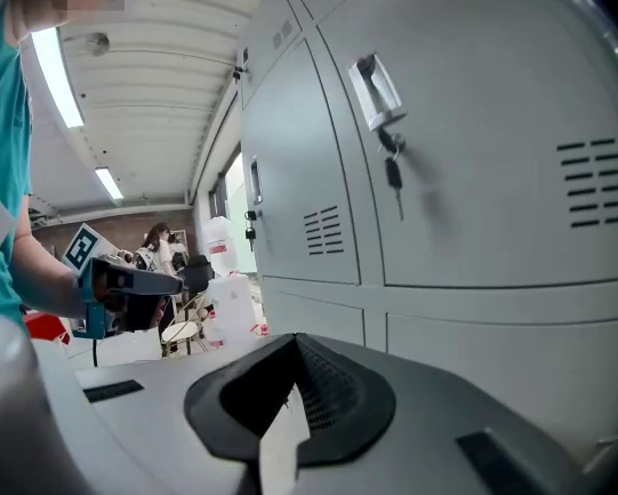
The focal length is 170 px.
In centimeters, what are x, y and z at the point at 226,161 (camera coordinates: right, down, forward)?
(-141.0, -150.6, 261.9)

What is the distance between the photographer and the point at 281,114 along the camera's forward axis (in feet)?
0.885

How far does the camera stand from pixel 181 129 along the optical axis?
1.815 m

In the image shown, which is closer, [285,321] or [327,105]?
[327,105]

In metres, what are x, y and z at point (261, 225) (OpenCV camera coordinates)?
(-0.106, -0.049, 0.369)

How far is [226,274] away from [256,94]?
4.358 ft

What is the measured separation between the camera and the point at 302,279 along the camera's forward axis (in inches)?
11.29

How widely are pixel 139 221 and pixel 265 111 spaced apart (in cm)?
503.8

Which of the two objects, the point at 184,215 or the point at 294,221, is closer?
the point at 294,221

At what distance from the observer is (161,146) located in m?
1.971

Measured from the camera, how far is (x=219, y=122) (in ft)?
5.783

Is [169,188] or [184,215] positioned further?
[184,215]

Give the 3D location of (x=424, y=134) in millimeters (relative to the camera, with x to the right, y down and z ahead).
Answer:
(108, -104, 127)

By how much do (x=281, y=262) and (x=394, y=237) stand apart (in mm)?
215

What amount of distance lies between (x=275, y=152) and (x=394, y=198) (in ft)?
0.783

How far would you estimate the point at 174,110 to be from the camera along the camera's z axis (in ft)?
4.725

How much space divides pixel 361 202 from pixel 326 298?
14.4cm

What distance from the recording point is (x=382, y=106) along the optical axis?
14.8 centimetres

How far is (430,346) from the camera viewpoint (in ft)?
0.469

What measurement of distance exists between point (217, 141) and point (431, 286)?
2781 mm

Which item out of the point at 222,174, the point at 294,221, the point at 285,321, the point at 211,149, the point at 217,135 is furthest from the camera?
the point at 222,174

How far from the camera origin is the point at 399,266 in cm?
16.6

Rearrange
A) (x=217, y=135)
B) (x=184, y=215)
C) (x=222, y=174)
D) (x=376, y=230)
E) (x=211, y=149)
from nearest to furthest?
1. (x=376, y=230)
2. (x=217, y=135)
3. (x=211, y=149)
4. (x=222, y=174)
5. (x=184, y=215)
